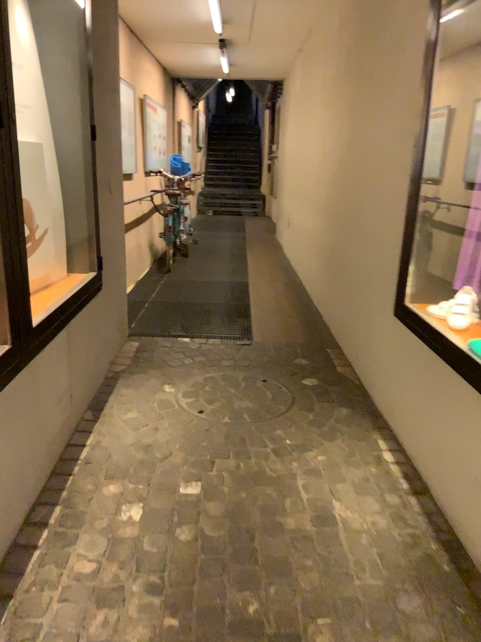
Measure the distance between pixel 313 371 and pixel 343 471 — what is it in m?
1.13

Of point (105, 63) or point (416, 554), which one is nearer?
point (416, 554)

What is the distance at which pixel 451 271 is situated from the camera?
241 cm

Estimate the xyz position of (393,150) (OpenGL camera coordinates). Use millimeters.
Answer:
(794, 843, -2758)

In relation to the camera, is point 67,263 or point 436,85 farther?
point 67,263

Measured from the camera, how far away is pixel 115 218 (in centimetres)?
303

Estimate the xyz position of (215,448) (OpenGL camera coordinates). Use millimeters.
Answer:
(-109, -612, -2426)

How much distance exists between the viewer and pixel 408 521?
1987 millimetres

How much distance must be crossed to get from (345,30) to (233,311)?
7.70ft

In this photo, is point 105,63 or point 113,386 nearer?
point 105,63

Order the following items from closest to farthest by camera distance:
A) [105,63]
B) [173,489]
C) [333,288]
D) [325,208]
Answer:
1. [173,489]
2. [105,63]
3. [333,288]
4. [325,208]

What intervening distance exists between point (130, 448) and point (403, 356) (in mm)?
1336

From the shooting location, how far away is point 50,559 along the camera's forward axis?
172cm

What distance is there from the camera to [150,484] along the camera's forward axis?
2.14 metres

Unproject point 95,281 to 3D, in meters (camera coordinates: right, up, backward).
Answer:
(-0.73, 0.17, -2.69)

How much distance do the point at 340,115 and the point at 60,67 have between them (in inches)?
87.4

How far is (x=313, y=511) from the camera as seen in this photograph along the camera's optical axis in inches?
79.5

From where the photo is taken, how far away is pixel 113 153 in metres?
2.83

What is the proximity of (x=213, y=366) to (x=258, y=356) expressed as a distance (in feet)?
1.19

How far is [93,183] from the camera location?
2.84 meters

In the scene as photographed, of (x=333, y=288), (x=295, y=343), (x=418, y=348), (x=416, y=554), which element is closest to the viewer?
(x=416, y=554)

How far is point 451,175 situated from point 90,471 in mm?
1991

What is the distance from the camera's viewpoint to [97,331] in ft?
9.49
